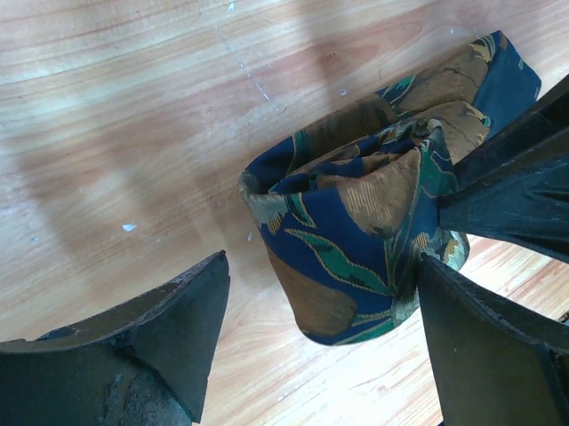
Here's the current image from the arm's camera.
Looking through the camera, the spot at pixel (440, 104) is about 18.6 cm away.
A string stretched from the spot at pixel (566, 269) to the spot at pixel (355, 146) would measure 25.2 cm.
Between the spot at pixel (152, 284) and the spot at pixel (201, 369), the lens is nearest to the spot at pixel (201, 369).
